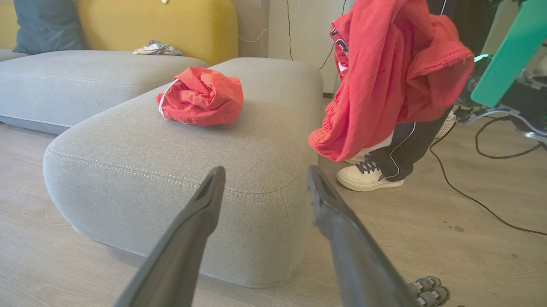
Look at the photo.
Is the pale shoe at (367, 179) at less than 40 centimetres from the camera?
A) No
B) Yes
A)
